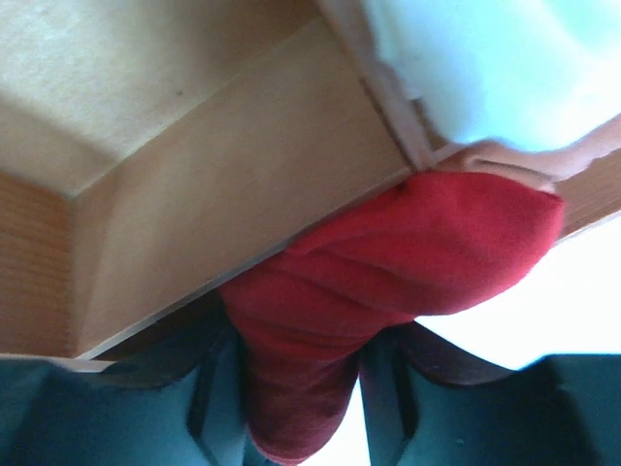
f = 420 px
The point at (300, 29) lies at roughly 0.10 meters from the camera.
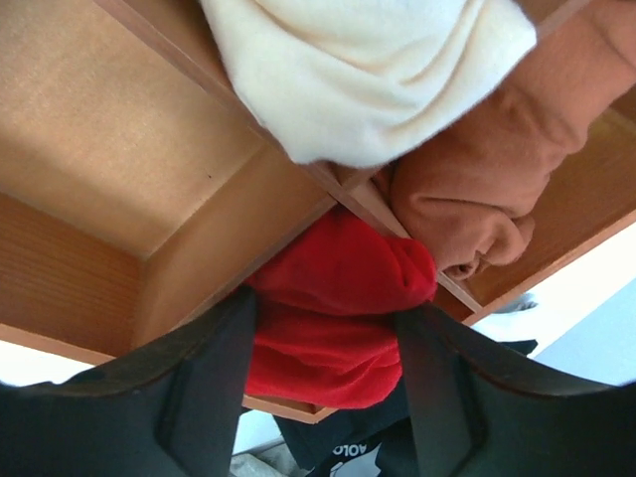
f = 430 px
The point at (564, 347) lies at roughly 0.32 meters from the camera.
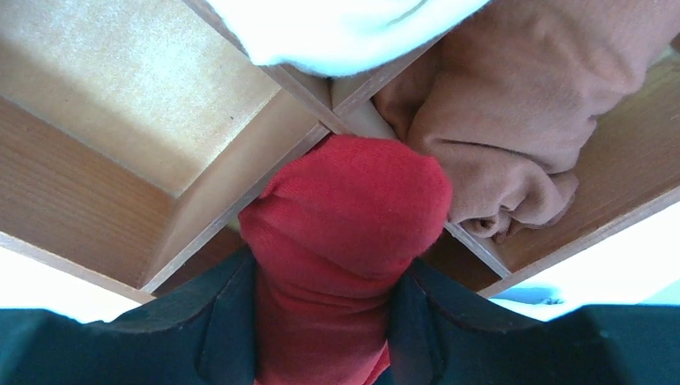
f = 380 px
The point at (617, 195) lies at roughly 0.12 meters from the camera.
